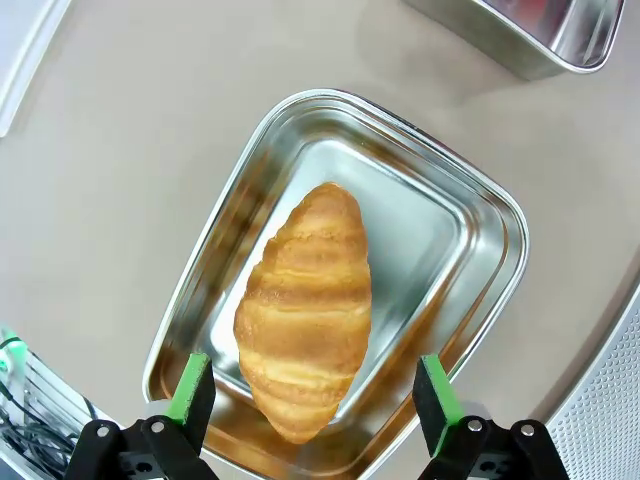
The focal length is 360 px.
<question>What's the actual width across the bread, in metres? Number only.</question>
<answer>0.063</answer>
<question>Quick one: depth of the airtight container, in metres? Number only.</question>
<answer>0.178</answer>
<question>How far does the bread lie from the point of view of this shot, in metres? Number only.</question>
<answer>0.159</answer>
